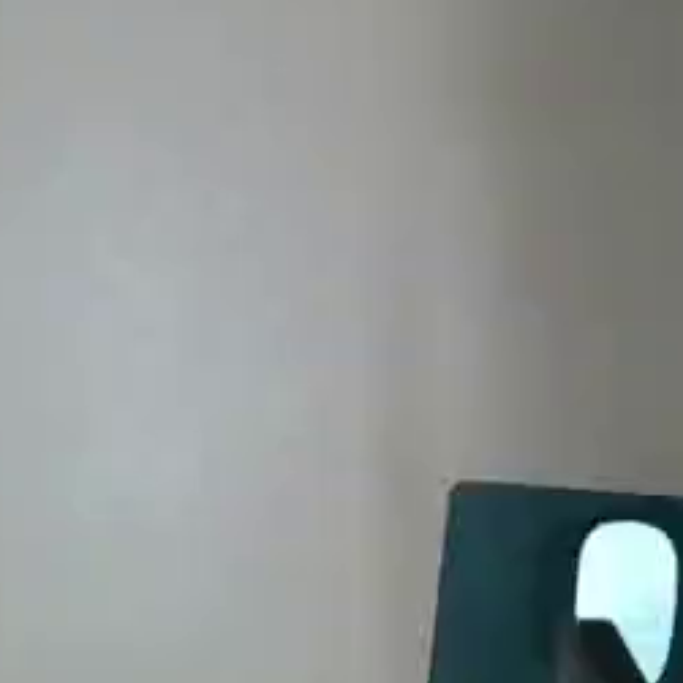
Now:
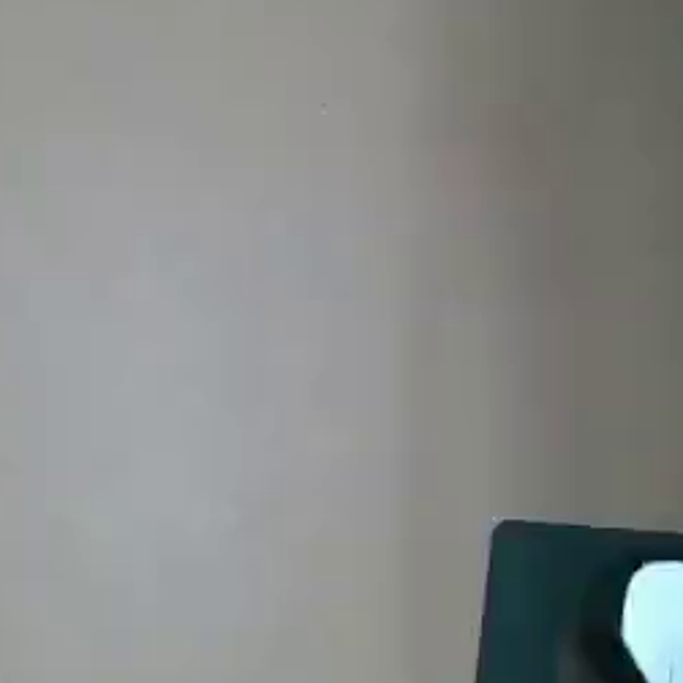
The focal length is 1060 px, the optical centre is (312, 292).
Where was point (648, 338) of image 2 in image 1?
[604, 301]
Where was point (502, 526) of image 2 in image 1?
[458, 486]
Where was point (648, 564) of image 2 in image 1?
[604, 523]
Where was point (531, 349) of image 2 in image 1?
[487, 311]
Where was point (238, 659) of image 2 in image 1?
[198, 618]
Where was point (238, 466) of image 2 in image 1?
[195, 428]
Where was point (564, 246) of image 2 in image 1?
[520, 208]
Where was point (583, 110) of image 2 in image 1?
[539, 71]
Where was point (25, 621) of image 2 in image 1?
out of view
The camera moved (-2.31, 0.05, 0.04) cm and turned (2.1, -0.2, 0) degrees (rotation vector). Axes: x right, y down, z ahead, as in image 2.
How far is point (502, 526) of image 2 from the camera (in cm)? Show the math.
Match in image 1: (458, 486)
Lens distortion: small
With the camera's turn undone = (458, 486) rotated by (-2.1, 0.2, 0) degrees = (463, 527)
Disparity in x = 463 − 502 = -39 px
Pixels from centre = 463 − 312 = 151 px
Depth = (focal length × move right − pixels from centre × move ahead) ÷ disparity = (1060 × (-2.31) − 151 × 0.04) ÷ (-39) = (-2448.6 − 6.04) ÷ (-39) = -2454.64 ÷ (-39) = 62.9 cm
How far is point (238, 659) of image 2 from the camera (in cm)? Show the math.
Match in image 1: (198, 618)
Lens distortion: small
With the camera's turn undone = (198, 618) rotated by (-2.1, 0.2, 0) degrees = (200, 661)
Disparity in x = 200 − 238 = -38 px
Pixels from centre = 200 − 312 = -112 px
Depth = (focal length × move right − pixels from centre × move ahead) ÷ disparity = (1060 × (-2.31) − (-112) × 0.04) ÷ (-38) = (-2448.6 − (-4.48)) ÷ (-38) = -2444.12 ÷ (-38) = 64.3 cm
